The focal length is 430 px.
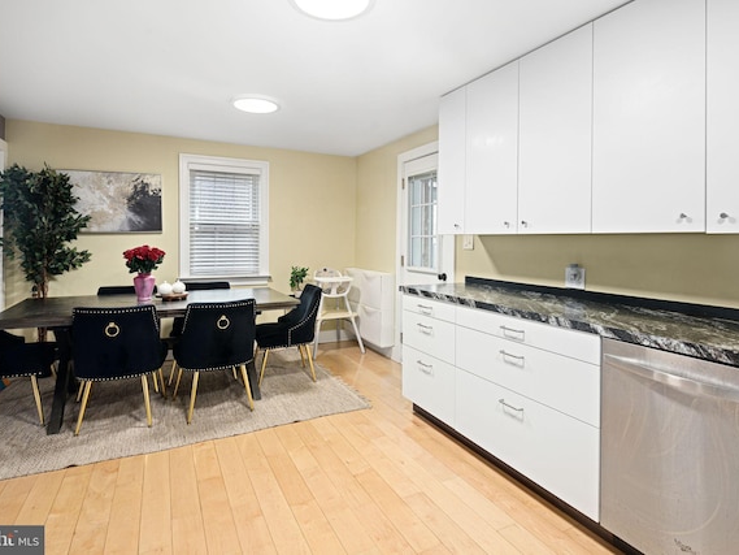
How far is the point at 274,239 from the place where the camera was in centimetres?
506

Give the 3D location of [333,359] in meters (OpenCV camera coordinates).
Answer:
(-0.39, 0.88, 4.58)

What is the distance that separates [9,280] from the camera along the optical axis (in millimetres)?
3920

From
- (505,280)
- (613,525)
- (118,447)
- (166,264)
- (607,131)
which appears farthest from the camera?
(166,264)

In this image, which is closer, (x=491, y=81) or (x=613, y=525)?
(x=613, y=525)

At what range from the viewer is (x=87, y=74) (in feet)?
9.41

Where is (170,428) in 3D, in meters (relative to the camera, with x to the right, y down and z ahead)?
(-1.34, 1.01, 2.86)

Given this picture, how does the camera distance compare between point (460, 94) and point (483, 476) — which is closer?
point (483, 476)

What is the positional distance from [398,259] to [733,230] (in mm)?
3088

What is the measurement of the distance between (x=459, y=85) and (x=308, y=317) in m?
2.15

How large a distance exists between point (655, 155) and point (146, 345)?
9.89 feet

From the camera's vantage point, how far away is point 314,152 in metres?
5.17

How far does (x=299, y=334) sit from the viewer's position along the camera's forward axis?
3.67 meters

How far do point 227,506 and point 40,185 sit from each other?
345 cm

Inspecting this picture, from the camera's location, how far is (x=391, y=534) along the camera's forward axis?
1841 millimetres

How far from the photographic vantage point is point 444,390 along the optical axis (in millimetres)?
2694

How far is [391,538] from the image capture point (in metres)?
1.82

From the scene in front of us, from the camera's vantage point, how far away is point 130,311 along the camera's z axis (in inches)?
105

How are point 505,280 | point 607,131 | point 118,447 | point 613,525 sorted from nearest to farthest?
point 613,525
point 607,131
point 118,447
point 505,280

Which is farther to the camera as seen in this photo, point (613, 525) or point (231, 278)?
point (231, 278)

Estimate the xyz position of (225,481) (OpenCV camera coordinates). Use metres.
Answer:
(-0.76, 1.08, 2.25)

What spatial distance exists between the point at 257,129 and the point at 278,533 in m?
3.54

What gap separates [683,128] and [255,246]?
166 inches
